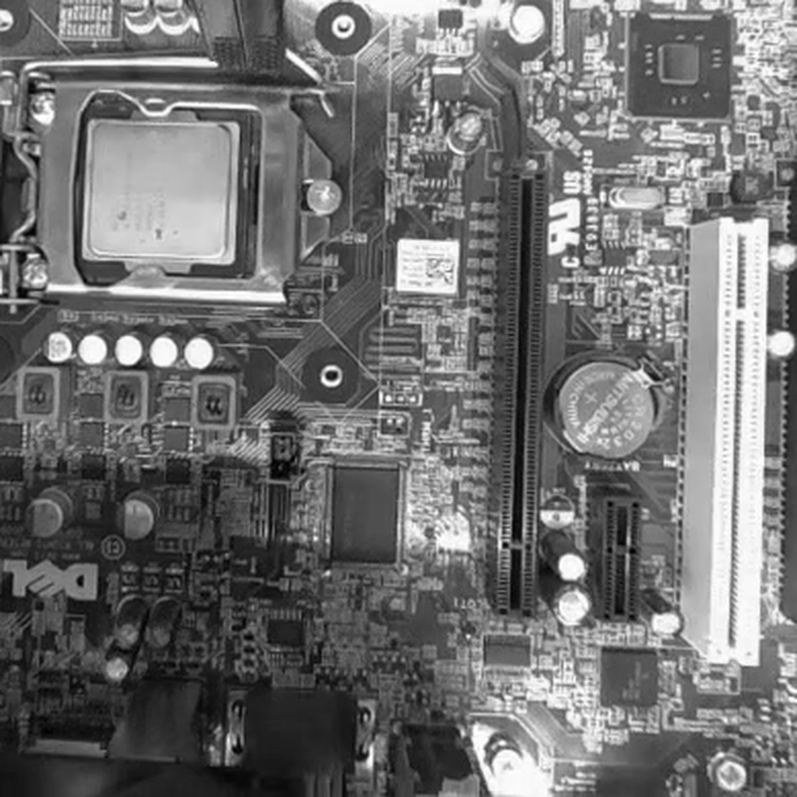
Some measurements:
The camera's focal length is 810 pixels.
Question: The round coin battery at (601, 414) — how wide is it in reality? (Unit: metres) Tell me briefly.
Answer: 0.023 m

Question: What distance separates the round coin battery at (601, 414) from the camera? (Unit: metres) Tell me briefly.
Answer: 0.165 m or so.

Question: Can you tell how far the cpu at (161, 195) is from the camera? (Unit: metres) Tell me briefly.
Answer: I'd say 0.171 m.

